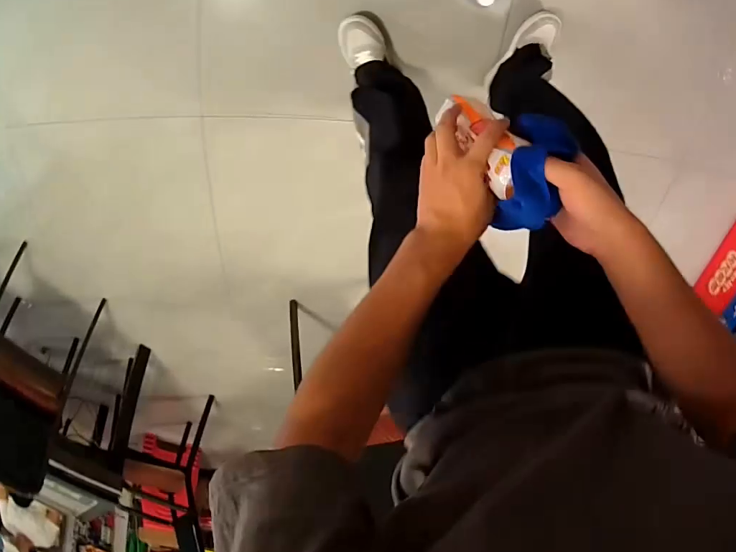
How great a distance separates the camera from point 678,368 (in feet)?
1.107

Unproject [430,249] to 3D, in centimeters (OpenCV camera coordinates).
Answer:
(6.3, -2.6, 43.9)

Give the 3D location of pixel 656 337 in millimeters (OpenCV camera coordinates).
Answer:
(269, 65, 351)

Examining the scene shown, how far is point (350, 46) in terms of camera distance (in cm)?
93.4

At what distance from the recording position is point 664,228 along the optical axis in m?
1.485

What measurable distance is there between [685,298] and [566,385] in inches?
5.74

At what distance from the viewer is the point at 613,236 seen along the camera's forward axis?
1.186 ft

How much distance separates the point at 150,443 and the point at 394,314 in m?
2.379

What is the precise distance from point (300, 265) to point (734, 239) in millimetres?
1785

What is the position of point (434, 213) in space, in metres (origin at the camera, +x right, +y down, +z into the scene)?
(0.068, -0.065, 0.449)

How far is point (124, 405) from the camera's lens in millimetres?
1618

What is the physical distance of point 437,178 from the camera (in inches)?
17.80

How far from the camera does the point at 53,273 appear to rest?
156.8 cm

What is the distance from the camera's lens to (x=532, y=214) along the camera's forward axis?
396mm

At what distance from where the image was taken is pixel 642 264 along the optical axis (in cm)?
34.8
